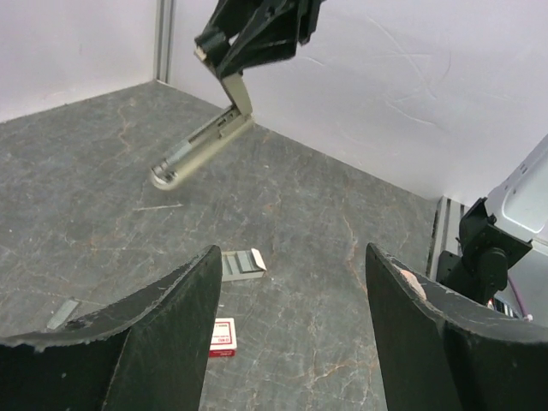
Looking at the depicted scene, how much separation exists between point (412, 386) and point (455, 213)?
0.723 m

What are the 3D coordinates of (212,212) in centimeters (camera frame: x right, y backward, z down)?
(-9.0, -55.9, 1.1)

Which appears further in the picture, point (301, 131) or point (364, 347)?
point (301, 131)

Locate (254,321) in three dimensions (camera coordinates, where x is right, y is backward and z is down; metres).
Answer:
(-0.021, -0.424, 0.132)

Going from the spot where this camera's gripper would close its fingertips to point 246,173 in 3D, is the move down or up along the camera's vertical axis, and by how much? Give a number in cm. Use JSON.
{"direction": "up", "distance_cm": 7.6}

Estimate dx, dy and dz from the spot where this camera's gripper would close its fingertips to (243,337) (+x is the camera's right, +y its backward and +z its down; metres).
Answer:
(-0.040, -0.256, 0.125)

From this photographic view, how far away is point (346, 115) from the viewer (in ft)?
2.562

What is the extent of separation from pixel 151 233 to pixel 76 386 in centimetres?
46.1

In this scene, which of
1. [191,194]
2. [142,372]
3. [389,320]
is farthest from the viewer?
[191,194]

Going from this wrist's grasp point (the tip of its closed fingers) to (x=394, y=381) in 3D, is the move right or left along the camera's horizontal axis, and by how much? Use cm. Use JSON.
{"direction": "right", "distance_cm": 2.7}

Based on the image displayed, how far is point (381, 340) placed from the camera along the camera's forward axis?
0.118 meters

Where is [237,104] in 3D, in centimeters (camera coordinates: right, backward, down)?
(-4.0, -41.8, -11.2)

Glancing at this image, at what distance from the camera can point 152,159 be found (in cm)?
63.2

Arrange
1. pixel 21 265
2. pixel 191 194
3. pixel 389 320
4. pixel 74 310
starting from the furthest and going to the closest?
pixel 191 194 > pixel 21 265 > pixel 74 310 > pixel 389 320

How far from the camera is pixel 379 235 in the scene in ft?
2.008

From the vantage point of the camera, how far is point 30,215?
1.558 feet

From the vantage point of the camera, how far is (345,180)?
0.731 meters

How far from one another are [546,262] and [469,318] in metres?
0.762

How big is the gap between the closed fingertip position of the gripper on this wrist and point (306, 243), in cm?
40.8

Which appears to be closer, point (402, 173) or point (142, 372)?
point (142, 372)

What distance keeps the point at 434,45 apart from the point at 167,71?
2.017 ft

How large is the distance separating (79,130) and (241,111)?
368 mm

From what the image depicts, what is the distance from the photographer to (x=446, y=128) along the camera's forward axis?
708 millimetres

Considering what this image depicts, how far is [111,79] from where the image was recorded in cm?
81.3

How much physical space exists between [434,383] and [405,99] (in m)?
0.725

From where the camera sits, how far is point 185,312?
0.327 ft

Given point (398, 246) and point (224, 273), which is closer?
point (224, 273)
